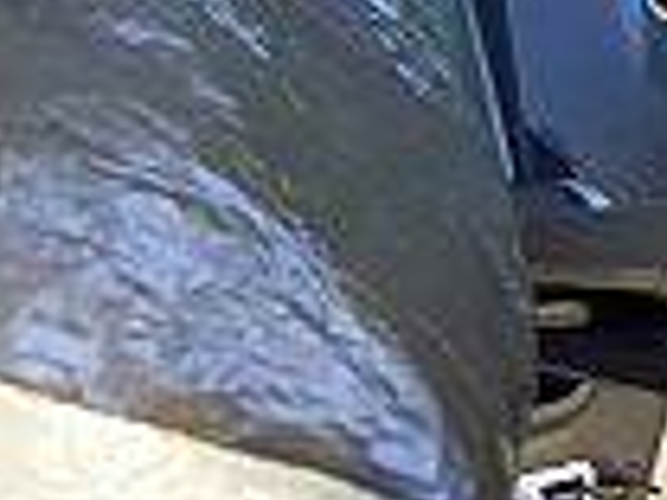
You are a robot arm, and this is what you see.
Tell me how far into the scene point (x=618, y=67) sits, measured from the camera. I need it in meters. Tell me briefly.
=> I'd say 0.535 metres.
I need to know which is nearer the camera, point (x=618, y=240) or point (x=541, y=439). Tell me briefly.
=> point (x=618, y=240)
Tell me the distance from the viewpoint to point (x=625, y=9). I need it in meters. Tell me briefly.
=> 0.545 metres or so.
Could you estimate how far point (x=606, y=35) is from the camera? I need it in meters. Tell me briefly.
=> It's roughly 0.535 metres from the lens.
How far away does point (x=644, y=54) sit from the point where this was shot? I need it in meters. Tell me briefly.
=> 0.546 metres.
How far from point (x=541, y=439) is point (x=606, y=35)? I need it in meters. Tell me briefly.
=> Around 0.362 metres, point to point.
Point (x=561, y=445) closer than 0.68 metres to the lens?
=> yep
